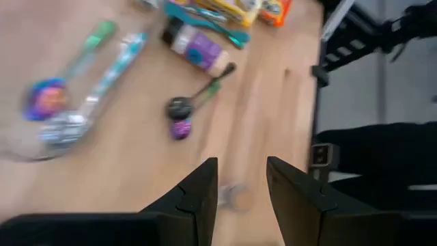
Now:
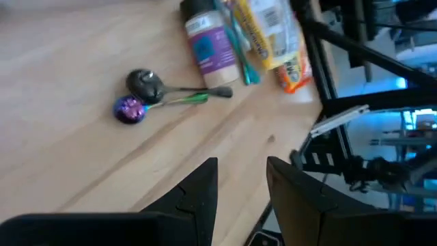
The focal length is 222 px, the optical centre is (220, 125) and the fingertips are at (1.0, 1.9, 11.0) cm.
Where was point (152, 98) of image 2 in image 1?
[187, 114]
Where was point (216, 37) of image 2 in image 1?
[197, 44]
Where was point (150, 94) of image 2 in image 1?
[185, 112]
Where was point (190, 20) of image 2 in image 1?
[174, 46]
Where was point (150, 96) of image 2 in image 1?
[186, 114]
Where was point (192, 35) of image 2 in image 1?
[182, 52]
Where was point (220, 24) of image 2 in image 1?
[194, 33]
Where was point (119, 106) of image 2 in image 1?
[174, 131]
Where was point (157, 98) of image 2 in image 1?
[190, 111]
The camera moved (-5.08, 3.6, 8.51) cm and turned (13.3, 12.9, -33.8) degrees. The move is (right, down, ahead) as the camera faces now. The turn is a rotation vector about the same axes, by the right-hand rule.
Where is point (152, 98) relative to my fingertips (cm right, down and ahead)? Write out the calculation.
Match in image 1: (187, 114)
Lens distortion: small
Corrected for the turn = (187, 114) rotated by (-13.3, -12.9, 33.8) degrees = (133, 131)
Parallax in y = 131 - 98 = 33 px
Pixels from centre = 131 - 125 = 6 px
Depth = (focal length · move down - pixels from centre · move ahead) / parallax = (222 · 3.6 - 6 · 8.51) / 33 = (799.2 - 51.06) / 33 = 748.14 / 33 = 22.7 cm
Right of the camera = (x - centre x) · depth / focal length = (152 - 220) · 22.7 / 222 = -7.0 cm
Down from the camera = (y - centre y) · depth / focal length = (98 - 125) · 22.7 / 222 = -2.8 cm
From the fingertips = (right, down, depth) - fingertips = (-7.0, -2.8, 22.7) - (1.0, 1.9, 11.0) = (-8.0, -4.7, 11.7) cm
Between the fingers? no
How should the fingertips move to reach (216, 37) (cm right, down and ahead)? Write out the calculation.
Match in image 1: (197, 44)
Lens distortion: small
Corrected for the turn = (197, 44) rotated by (-13.3, -12.9, 33.8) degrees = (184, 82)
Parallax in y = 82 - 37 = 45 px
Pixels from centre = 82 - 125 = -43 px
Depth = (focal length · move down - pixels from centre · move ahead) / parallax = (222 · 3.6 - (-43) · 8.51) / 45 = (799.2 - (-365.93)) / 45 = 1165.13 / 45 = 25.9 cm
Right of the camera = (x - centre x) · depth / focal length = (216 - 220) · 25.9 / 222 = -0.5 cm
Down from the camera = (y - centre y) · depth / focal length = (37 - 125) · 25.9 / 222 = -10.3 cm
From the fingertips = (right, down, depth) - fingertips = (-0.5, -10.3, 25.9) - (1.0, 1.9, 11.0) = (-1.5, -12.2, 14.9) cm
Between the fingers? no
